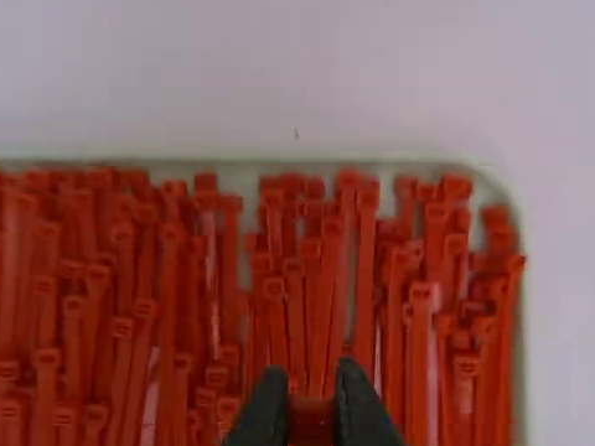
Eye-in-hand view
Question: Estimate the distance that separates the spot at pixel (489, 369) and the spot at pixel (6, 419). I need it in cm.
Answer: Looks like 19.4 cm.

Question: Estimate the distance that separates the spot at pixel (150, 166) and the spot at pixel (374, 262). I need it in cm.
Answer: Looks like 10.4 cm.

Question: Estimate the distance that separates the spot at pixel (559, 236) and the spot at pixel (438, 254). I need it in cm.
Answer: Looks like 5.9 cm.

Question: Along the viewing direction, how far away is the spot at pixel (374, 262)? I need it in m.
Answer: Around 0.201 m.

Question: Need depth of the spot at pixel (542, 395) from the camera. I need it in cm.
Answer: Roughly 20.5 cm from the viewpoint.

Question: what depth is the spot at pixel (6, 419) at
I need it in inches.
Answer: Close to 7.7 in.

